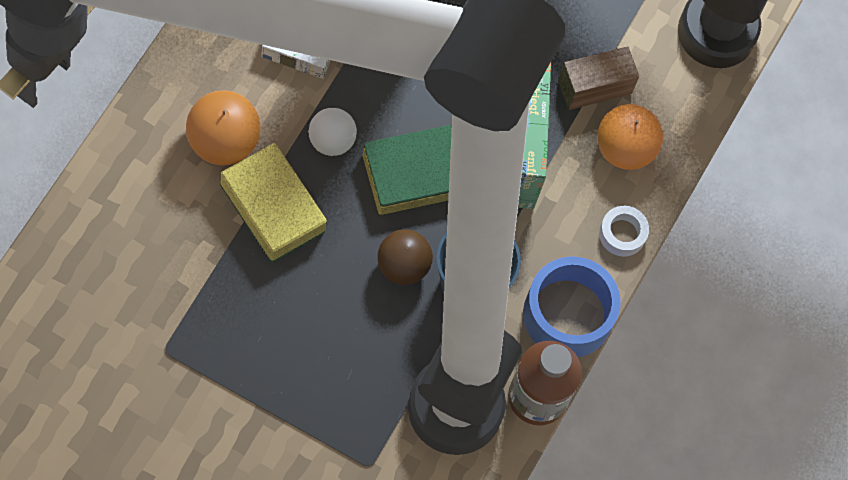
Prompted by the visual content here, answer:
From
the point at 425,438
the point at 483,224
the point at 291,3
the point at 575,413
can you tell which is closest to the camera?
the point at 291,3

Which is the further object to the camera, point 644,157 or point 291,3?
point 644,157

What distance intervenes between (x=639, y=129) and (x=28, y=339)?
0.66 meters

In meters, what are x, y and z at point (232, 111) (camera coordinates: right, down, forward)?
(-0.195, -0.131, 2.413)

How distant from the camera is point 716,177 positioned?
353.5cm

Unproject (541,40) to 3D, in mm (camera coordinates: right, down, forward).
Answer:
(82, -139, 1649)

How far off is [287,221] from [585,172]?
0.33 meters

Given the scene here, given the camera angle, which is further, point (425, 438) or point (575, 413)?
point (575, 413)

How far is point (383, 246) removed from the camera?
7.884 ft

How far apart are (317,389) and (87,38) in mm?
1278

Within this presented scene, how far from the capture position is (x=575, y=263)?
241.4 cm

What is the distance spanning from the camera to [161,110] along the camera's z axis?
248.2cm

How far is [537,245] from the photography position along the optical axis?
2469 mm

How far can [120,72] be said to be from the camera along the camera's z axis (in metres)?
3.50

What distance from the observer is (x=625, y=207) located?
2.47m

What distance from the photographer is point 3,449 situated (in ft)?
7.67

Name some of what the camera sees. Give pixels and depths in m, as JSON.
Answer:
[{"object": "block", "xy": [598, 78], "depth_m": 2.489}, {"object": "bottle", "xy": [544, 382], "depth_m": 2.308}]

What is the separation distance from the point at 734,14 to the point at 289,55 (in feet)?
1.53
